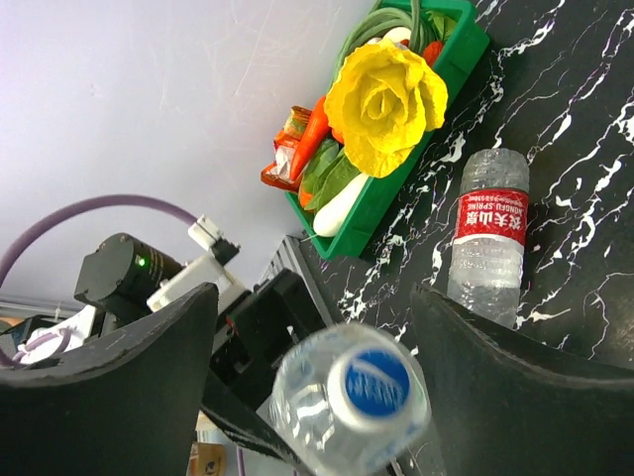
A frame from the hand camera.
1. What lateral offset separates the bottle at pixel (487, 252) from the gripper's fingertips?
156 mm right.
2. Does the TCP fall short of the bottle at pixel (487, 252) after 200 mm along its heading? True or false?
False.
